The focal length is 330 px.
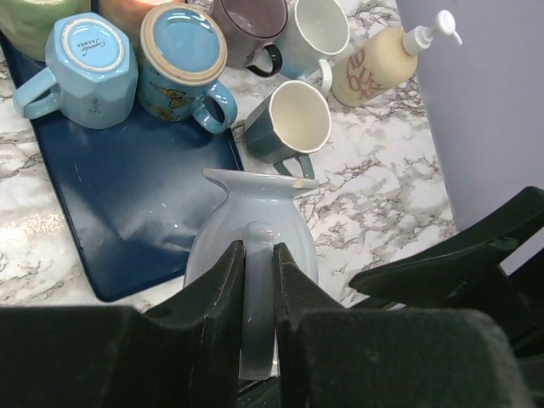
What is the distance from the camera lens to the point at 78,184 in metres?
0.365

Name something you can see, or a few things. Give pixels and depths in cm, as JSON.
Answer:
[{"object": "dark grey mug", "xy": [286, 127], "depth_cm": 40.3}, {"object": "marble counter", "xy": [373, 187], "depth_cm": 56.4}, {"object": "pale grey mug", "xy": [255, 213], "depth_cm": 16.9}, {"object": "butterfly-printed blue mug", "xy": [178, 63], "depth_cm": 31.4}, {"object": "dark blue mat", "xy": [127, 195], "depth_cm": 38.7}, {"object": "faceted light blue mug", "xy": [85, 72], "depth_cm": 28.0}]

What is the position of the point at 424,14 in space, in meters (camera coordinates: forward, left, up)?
(0.646, -0.295, 0.379)

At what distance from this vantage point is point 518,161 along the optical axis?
0.576 meters

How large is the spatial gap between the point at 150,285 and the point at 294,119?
10.27 inches

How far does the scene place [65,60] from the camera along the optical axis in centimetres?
27.5

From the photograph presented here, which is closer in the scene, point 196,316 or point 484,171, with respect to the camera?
point 196,316

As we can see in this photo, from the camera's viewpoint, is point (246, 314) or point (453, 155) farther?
point (453, 155)

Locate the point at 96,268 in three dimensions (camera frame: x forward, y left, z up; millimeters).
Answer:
(364, 196, -66)

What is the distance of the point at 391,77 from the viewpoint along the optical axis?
456 millimetres

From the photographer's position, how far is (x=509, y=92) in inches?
22.11

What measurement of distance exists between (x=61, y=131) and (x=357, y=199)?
1.374ft

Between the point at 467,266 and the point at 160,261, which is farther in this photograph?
the point at 160,261

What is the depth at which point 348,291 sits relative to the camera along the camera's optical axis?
20.48 inches

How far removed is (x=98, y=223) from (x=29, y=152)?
0.100 metres

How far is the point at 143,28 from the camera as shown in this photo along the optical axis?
30.5 cm

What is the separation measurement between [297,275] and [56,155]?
1.188 feet

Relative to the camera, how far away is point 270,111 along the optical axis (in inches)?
14.00
